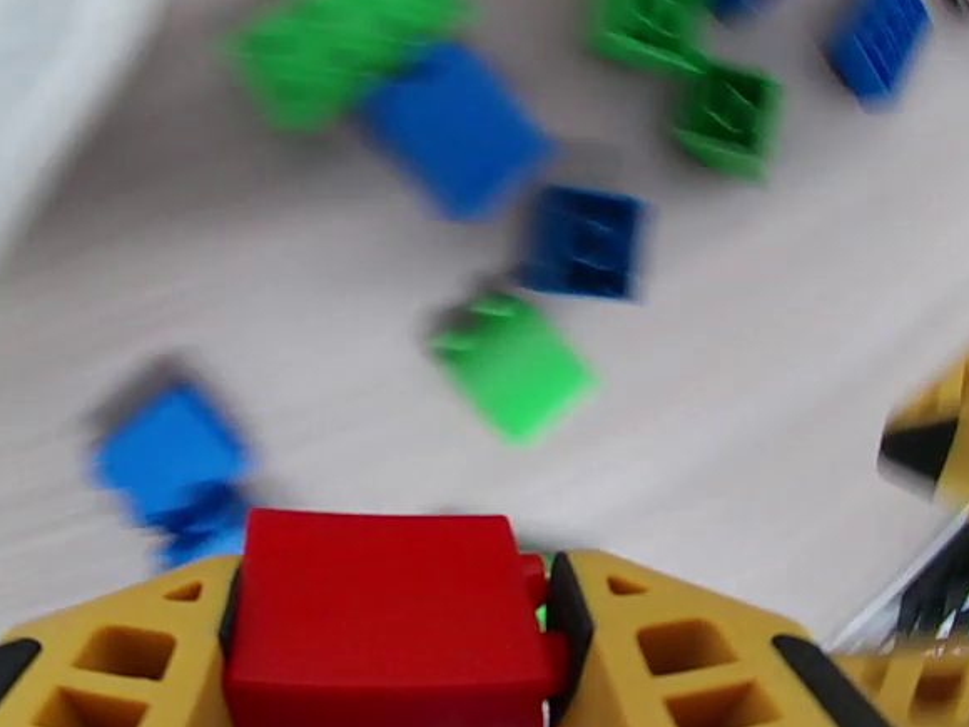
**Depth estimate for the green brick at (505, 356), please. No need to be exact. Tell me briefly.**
Its depth is about 20 cm.

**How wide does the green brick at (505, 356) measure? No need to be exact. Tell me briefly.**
About 3 cm.

